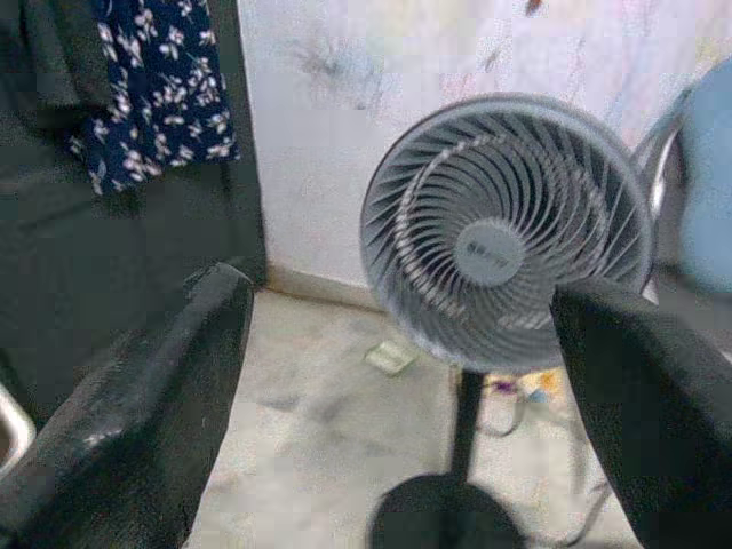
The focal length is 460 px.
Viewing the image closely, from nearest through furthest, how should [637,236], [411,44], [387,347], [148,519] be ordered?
1. [148,519]
2. [637,236]
3. [411,44]
4. [387,347]

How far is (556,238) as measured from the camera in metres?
0.408

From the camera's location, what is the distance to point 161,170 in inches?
39.45

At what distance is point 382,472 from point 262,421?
297mm

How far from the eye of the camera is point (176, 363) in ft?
0.211

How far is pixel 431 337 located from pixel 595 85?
0.740m

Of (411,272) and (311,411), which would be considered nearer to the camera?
(411,272)

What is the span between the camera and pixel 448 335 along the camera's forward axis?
473 millimetres

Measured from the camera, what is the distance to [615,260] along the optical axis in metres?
0.399

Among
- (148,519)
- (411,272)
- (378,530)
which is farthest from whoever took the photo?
(378,530)

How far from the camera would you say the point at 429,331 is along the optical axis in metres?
0.478

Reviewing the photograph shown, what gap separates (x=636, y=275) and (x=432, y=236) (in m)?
0.176

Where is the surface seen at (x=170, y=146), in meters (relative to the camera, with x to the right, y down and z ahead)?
(-0.426, -0.273, 1.028)

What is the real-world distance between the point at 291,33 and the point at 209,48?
9.16 inches

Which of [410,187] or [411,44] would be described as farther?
[411,44]

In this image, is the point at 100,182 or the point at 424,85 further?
the point at 424,85

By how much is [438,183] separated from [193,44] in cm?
79.6

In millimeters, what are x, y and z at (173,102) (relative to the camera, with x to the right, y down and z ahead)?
(-409, -361, 998)

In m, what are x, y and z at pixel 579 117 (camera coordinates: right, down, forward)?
(0.173, -0.124, 0.376)

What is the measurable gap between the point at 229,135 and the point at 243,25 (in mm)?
320

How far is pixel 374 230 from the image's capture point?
1.519 feet

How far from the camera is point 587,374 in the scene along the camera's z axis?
0.089 m

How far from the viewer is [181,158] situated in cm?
105.2
